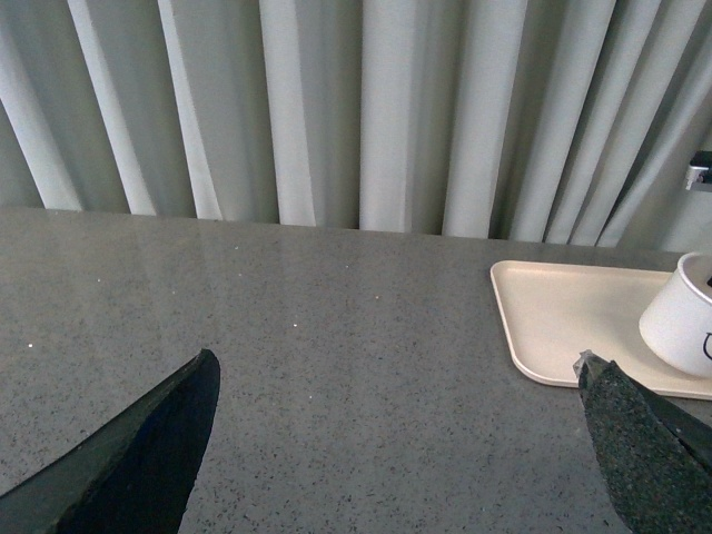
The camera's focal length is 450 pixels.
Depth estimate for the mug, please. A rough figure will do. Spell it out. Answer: thirty-eight centimetres
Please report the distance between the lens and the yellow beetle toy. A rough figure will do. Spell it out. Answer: yellow beetle toy not visible
